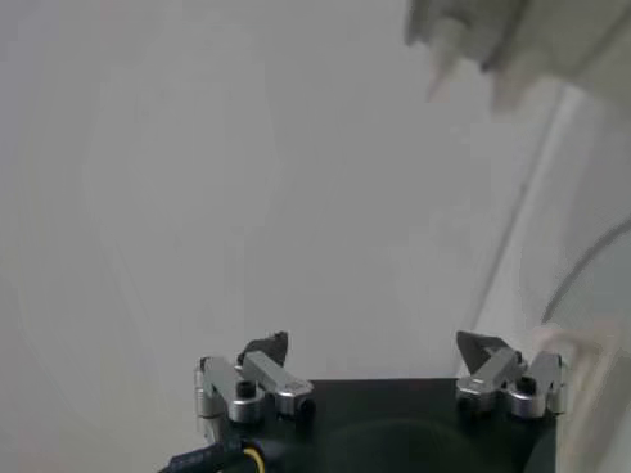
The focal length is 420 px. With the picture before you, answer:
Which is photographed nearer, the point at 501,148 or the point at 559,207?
the point at 559,207

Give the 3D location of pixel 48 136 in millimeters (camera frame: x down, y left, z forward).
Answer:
(-157, 422, 702)

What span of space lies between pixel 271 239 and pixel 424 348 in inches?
11.55

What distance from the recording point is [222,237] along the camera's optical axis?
0.679 meters

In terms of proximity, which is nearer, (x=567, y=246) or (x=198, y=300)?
(x=567, y=246)

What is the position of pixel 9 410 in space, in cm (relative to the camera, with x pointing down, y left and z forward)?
(29.7, 52.0, 75.6)

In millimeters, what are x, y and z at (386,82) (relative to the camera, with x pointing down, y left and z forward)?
(-224, -104, 612)

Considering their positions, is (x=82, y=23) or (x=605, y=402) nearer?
(x=605, y=402)

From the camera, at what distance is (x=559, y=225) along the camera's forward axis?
0.447m

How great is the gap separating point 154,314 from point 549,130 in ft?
2.197

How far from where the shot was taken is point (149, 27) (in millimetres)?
667

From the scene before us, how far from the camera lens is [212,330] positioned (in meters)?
0.699

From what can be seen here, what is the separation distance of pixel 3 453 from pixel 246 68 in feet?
2.530

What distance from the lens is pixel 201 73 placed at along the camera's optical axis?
2.160ft

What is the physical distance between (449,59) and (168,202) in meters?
0.516

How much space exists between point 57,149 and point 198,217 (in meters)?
0.251

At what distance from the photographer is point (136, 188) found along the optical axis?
69.0 cm

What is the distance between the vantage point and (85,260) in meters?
0.713

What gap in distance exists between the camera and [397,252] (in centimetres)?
63.7

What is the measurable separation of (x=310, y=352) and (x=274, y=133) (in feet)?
1.140

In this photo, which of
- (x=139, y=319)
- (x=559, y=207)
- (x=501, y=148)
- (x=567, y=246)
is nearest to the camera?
(x=567, y=246)

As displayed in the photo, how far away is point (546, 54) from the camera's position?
27.1 cm

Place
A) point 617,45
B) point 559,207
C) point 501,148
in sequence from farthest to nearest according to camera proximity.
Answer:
point 501,148 > point 559,207 > point 617,45
